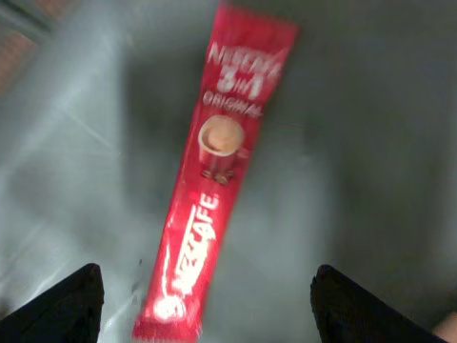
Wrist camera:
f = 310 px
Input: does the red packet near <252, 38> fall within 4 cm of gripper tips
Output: no
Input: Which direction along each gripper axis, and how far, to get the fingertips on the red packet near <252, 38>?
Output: right 2.1 cm, up 6.5 cm and forward 7.5 cm
